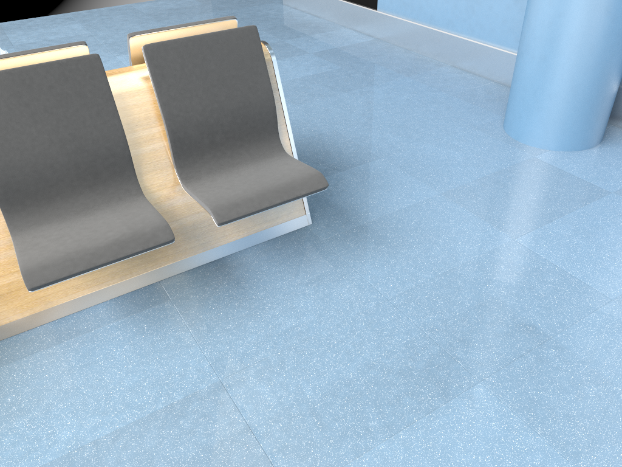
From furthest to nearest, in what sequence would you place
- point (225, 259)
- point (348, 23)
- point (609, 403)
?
point (348, 23) → point (225, 259) → point (609, 403)

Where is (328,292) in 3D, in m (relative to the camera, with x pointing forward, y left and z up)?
(2.22, -0.07, -0.24)

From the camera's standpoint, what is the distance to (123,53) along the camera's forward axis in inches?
197

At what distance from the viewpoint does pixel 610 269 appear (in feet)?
7.52

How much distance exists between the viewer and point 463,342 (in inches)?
77.7

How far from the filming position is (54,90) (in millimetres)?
1929

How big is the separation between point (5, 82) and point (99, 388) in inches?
43.3

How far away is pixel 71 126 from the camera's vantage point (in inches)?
77.6

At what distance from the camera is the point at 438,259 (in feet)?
7.80

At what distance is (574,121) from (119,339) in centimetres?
267

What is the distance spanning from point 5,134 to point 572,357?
214 cm

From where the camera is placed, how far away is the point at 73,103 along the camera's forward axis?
6.45 ft

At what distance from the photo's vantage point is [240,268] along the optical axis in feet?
7.74

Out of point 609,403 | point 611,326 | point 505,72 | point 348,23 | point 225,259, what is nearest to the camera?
point 609,403

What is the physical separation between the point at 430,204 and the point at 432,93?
1556 mm

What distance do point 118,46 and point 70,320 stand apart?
384cm

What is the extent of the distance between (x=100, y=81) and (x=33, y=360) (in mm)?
1051

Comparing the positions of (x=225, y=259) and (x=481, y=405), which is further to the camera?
(x=225, y=259)

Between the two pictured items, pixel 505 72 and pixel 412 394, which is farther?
pixel 505 72

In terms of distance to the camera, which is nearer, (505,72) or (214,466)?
(214,466)

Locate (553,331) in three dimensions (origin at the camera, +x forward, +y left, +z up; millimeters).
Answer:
(2010, -905, -364)

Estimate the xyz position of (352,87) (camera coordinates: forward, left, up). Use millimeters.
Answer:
(4126, -314, 1114)

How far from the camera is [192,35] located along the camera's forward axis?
2.33m
